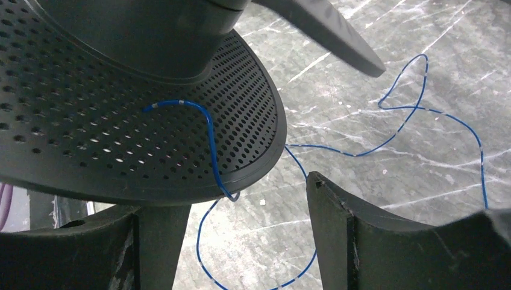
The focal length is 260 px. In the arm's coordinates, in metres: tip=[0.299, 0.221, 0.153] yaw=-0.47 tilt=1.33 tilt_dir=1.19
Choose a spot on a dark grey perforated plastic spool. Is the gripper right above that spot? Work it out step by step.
Dark grey perforated plastic spool: pixel (89, 149)
Spot straight below the gripper: (250, 176)
Offset right in the image ≈ -0.011 m
Offset up in the image ≈ -0.018 m (measured in the arm's xy plane; from this camera angle, the point appears above the landing spot)
Image right, in the arm's axes = (cos(yaw), sin(yaw)) = (cos(-0.47), sin(-0.47)) = (0.892, -0.453)
Image up, in the arm's axes = (-sin(yaw), cos(yaw)) = (0.453, 0.892)
Move = offset right × image right + offset up × image up = -0.011 × (0.892, -0.453) + (-0.018) × (0.453, 0.892) = (-0.018, -0.011) m
New position = tip + move = (0.299, 0.221) + (-0.018, -0.011) = (0.281, 0.210) m
Distance to move = √((-0.018)² + (-0.011)²) = 0.021 m
Lined up (within 0.02 m)? 0.021 ≥ 0.02, so no
